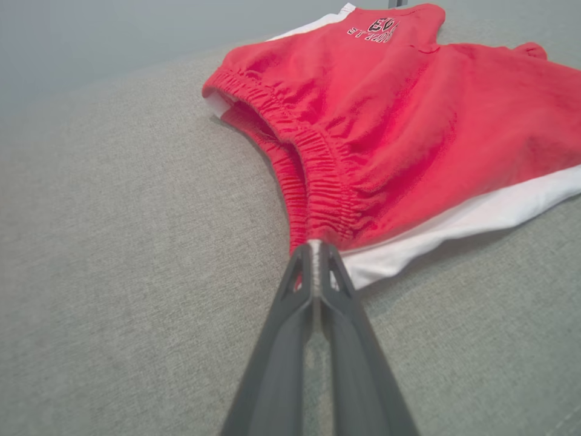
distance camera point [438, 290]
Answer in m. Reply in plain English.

Maybe 0.139 m.

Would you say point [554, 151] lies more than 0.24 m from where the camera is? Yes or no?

No

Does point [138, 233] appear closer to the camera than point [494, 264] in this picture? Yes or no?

No

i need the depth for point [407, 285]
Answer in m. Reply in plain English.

0.141 m.

